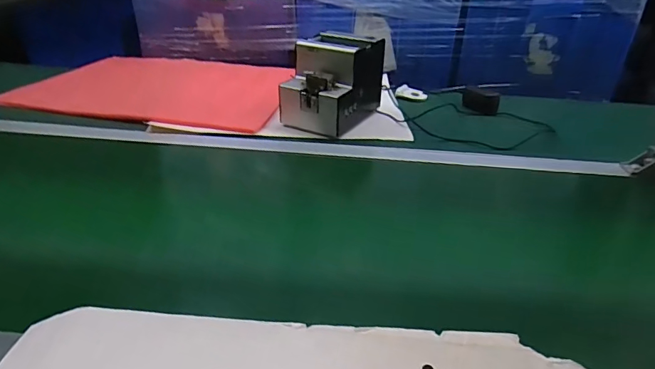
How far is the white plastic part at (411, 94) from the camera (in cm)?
100.6
